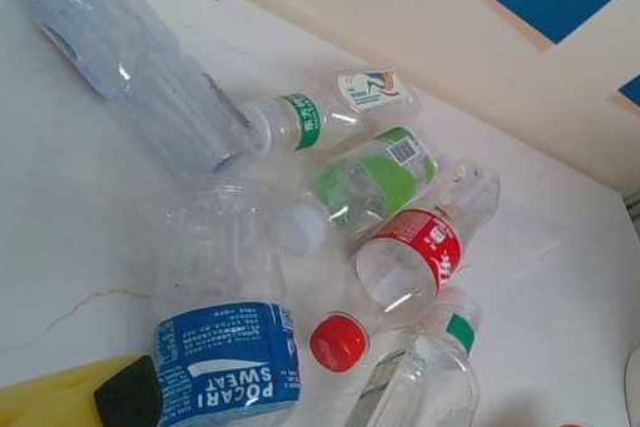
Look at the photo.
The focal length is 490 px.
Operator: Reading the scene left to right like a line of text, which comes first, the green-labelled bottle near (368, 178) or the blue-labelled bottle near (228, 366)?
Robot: the blue-labelled bottle
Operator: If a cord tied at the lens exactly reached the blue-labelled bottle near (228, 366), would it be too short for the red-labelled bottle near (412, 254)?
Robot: yes
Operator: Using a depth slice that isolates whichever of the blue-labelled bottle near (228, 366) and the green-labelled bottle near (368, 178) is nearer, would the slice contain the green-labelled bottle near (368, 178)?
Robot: no
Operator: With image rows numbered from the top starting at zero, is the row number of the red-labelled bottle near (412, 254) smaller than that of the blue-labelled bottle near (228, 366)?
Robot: yes
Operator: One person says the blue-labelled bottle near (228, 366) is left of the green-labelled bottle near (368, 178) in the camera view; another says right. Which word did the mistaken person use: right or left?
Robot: right
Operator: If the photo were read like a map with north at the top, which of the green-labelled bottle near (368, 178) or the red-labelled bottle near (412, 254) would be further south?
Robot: the red-labelled bottle
